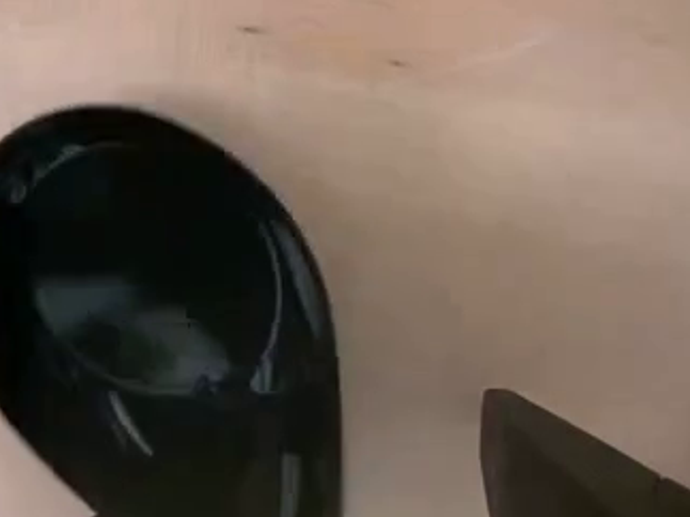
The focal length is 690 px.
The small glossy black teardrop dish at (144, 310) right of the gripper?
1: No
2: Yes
1
